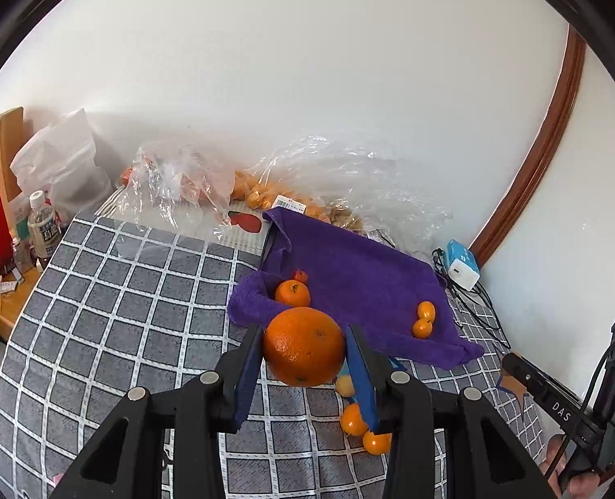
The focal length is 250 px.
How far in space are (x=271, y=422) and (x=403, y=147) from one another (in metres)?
0.560

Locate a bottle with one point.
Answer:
(44,228)

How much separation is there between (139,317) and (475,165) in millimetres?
767

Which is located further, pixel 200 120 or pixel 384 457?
pixel 200 120

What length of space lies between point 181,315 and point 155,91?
452 millimetres

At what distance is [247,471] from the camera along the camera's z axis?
13.9 centimetres

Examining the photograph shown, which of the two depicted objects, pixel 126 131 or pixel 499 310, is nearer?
pixel 126 131

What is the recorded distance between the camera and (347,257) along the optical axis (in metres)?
0.432

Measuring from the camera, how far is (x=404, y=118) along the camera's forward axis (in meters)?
0.462

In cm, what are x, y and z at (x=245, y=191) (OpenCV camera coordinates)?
(-11.6, -10.9, 45.0)

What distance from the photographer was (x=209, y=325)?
0.779ft

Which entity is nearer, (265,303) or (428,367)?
(265,303)

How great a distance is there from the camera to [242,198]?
458 mm

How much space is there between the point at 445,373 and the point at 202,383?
1.226 ft

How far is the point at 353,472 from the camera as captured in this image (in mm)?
164

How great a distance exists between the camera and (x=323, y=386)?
0.777 feet

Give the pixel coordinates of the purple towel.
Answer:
(360,285)

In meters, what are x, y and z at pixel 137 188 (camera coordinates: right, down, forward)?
(-0.238, -0.091, 0.286)

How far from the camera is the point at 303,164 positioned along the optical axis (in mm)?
462
